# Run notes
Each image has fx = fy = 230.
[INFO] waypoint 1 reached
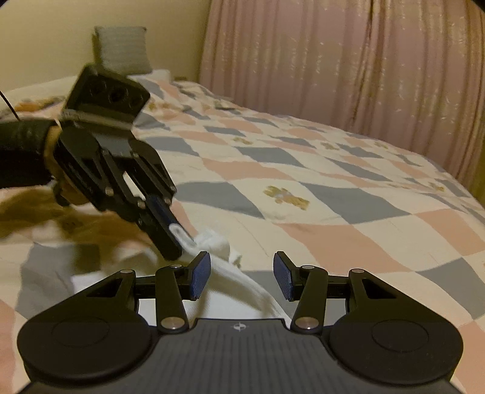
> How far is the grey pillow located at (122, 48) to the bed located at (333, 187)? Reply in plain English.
I'd say 5.1 ft.
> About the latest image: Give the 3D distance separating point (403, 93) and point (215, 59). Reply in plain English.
Best guess: 5.8 ft.
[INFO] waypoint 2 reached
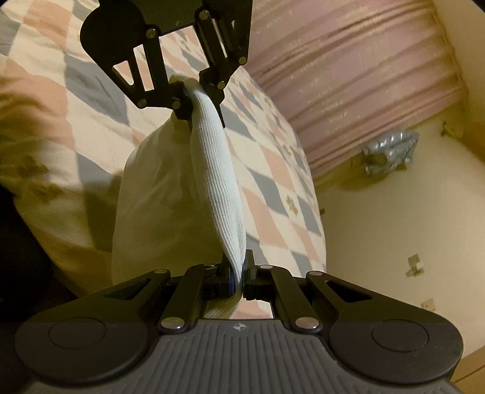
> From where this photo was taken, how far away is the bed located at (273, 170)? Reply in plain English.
2.5 ft or so.
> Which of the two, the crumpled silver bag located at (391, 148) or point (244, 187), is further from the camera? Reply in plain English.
The crumpled silver bag located at (391, 148) sits farther back.
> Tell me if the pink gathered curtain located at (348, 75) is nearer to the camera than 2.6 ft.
no
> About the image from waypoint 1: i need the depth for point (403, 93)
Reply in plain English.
The depth is 4.2 ft.
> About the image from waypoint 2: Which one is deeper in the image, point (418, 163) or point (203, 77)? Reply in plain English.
Point (418, 163) is more distant.
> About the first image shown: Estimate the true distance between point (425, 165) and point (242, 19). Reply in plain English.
About 6.4 ft apart.
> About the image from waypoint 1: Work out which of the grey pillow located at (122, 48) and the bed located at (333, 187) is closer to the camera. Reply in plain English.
The bed is the nearer one.
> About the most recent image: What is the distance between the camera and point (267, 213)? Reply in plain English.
Depth: 1.9 ft.
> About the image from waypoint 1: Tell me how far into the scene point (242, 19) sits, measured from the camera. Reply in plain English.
I'd estimate 5.1 ft.
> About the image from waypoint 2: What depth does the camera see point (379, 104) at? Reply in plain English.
Estimated at 6.2 ft.
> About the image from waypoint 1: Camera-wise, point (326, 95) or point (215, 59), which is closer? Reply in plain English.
Point (326, 95), I think.
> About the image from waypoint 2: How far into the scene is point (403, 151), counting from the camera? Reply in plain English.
Maybe 6.4 ft.
